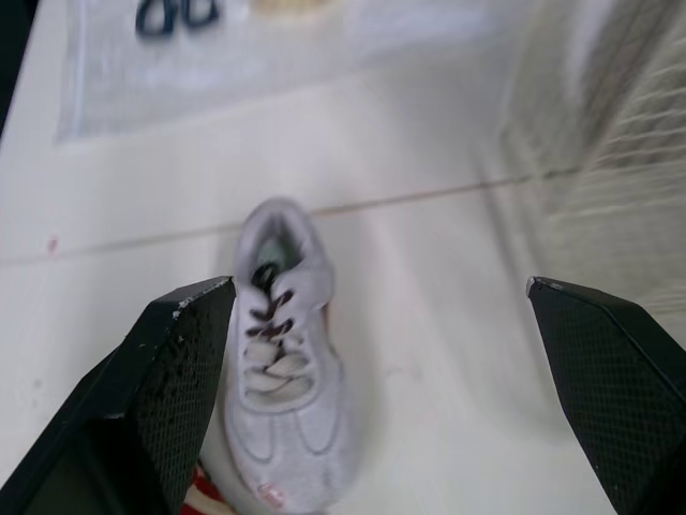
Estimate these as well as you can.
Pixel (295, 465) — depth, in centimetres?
21 centimetres
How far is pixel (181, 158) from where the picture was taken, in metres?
0.33 metres
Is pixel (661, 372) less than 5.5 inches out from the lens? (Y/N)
Y
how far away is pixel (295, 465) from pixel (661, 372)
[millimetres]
189 millimetres
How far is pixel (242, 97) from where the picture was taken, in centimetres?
35 centimetres
